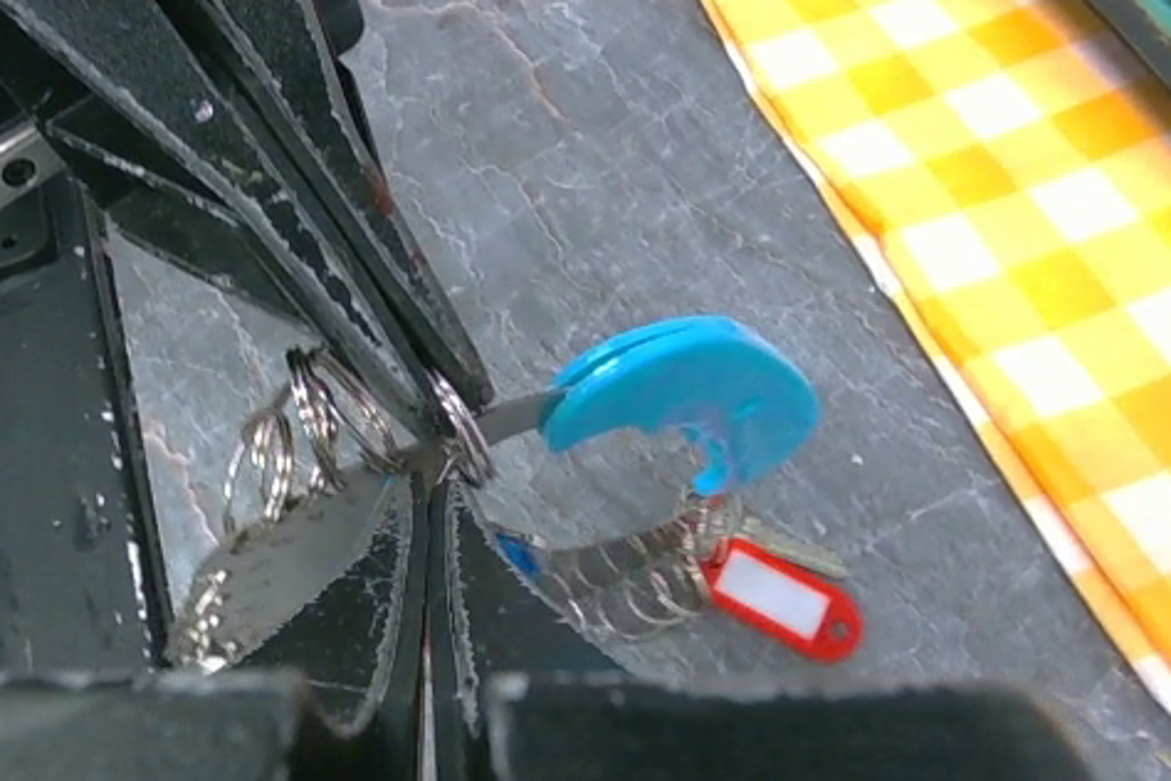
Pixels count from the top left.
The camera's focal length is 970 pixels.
**Question:** If air were blown at the red tag near column 772, row 594 from the outside inward toward the photo's middle, which way would the red tag near column 772, row 594 be pushed, right or left?
**Answer:** Left

**Question:** To make the red tag near column 772, row 594 as far from the camera as the curved blue tag near column 700, row 376, which way would the red tag near column 772, row 594 need to move, away from the camera or toward the camera?
**Answer:** Toward the camera

**Question:** A gripper starting at the camera moves straight at a fixed speed. Which of the red tag near column 772, row 594 or the curved blue tag near column 700, row 376 takes less time to reach?
**Answer:** The curved blue tag

